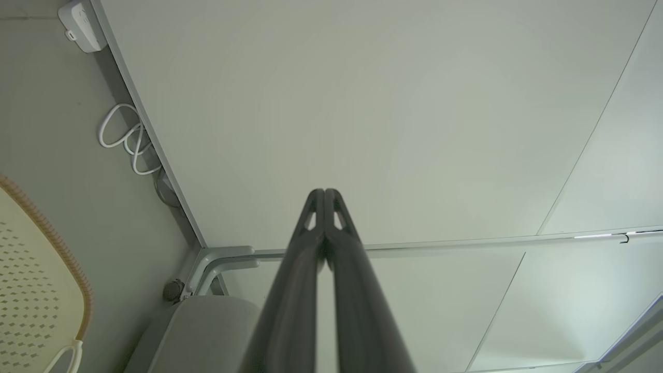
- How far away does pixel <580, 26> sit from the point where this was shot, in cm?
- 52.6 cm
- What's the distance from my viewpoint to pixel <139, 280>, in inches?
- 26.2 in
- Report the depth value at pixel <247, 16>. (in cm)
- 51.6 cm
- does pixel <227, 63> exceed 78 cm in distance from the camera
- no
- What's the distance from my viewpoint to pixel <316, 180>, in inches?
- 29.1 in
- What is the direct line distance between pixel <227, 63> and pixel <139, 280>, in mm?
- 609 mm
